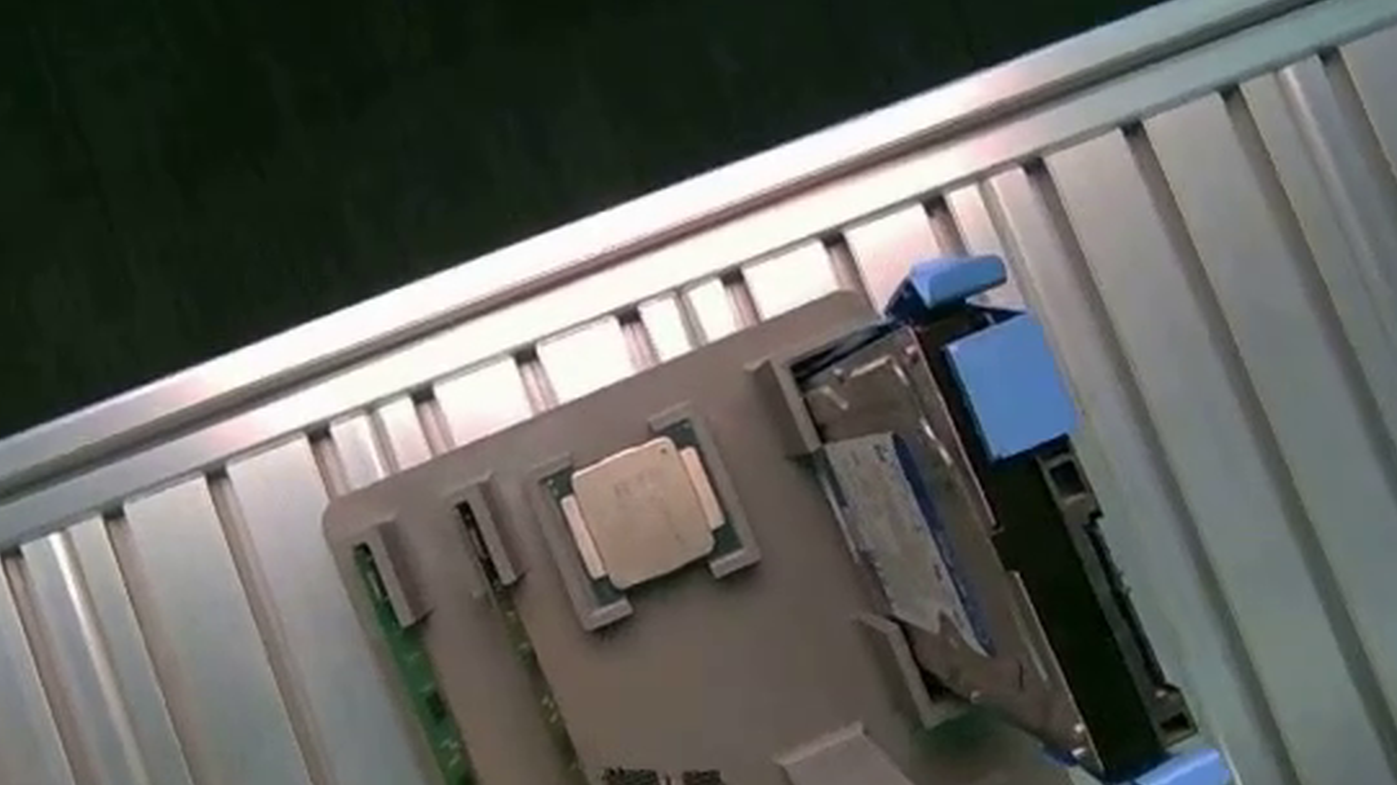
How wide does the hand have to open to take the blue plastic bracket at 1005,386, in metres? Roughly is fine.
0.02 metres
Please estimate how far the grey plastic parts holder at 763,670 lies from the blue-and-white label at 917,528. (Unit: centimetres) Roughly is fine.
11 centimetres
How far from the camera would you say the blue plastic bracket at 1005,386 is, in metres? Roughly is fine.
0.21 metres
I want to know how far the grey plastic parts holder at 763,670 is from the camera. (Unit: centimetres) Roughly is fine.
35 centimetres
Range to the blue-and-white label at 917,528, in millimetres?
259 millimetres
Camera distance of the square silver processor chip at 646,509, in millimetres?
342 millimetres
